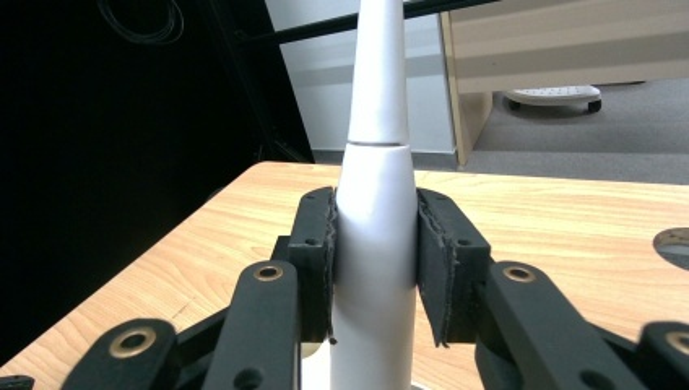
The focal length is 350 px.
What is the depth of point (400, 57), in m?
0.09
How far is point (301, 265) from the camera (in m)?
0.07
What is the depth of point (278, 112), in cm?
153.1
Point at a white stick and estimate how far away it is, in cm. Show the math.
Location: (376, 189)
Endpoints: (337, 194), (415, 196)
Span in pixels = √((415 − 337)² + (196 − 194)²) = 78 px
True span ≈ 2.0 cm
Depth = focal length × true span ÷ span in pixels = 350 × 2.0 ÷ 78 = 9.0 cm
